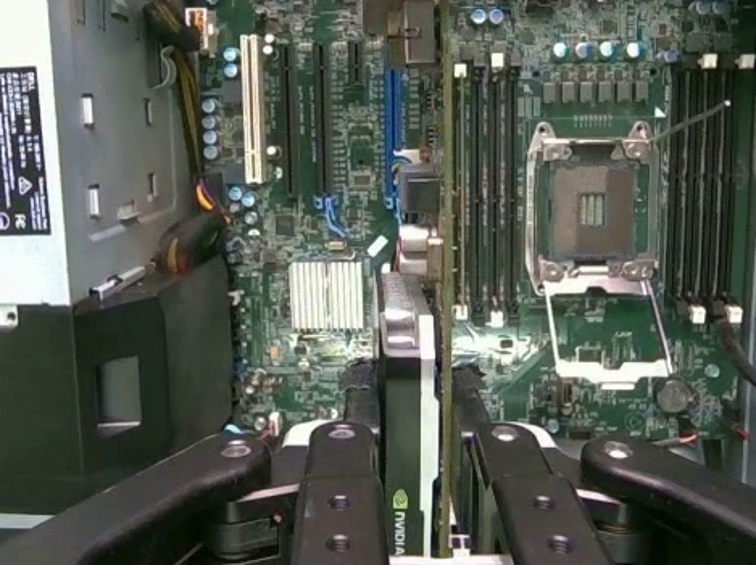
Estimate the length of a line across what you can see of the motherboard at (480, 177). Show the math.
Actual size ≈ 31.5 cm
Edge pixels: (208, 177), (747, 177)
Size in pixels = 747 - 208 = 539 px
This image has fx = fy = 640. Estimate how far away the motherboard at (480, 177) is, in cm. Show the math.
Depth = focal length · actual size / size in pixels = 640 · 31.5 / 539 = 37.4 cm
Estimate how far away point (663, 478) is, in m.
0.092
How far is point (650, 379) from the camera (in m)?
0.382
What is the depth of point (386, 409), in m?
0.130
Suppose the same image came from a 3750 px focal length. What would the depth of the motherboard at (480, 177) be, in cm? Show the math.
Depth = focal length · actual size / size in pixels = 3750 · 31.5 / 539 = 219.2 cm
